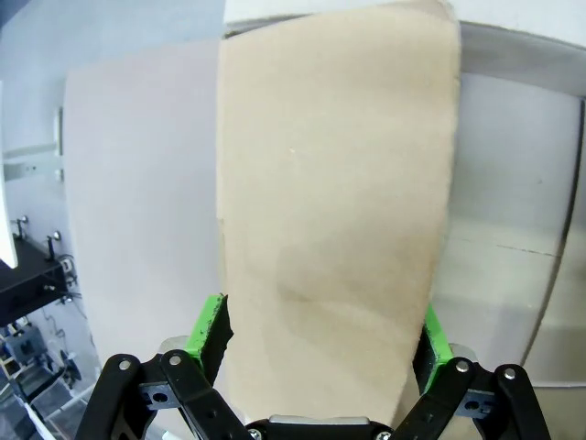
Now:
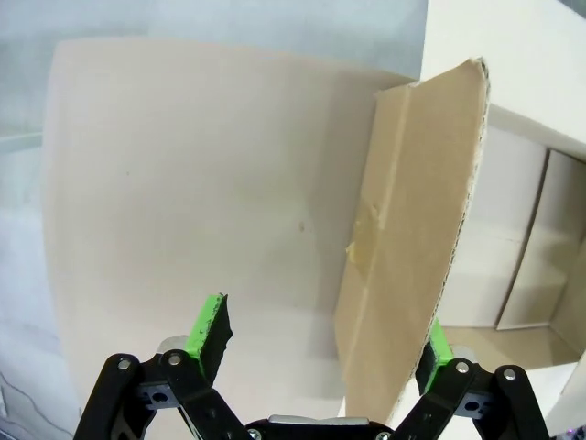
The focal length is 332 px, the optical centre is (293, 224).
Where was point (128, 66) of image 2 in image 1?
[105, 82]
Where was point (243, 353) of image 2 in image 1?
hidden
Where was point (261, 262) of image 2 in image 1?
[207, 258]
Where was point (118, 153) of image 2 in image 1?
[104, 156]
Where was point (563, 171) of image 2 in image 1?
out of view
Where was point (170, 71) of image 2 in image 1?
[129, 81]
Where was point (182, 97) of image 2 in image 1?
[137, 102]
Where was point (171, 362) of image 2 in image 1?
on the gripper
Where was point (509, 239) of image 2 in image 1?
[529, 250]
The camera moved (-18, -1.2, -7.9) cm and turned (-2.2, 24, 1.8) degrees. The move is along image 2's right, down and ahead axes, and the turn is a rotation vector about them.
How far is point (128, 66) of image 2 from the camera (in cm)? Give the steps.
In image 1: (105, 82)
Lens distortion: too large to triangulate
Depth ≈ 28.4 cm
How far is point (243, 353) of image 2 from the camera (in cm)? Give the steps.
In image 1: hidden, so can't triangulate
Depth ≈ 38.3 cm
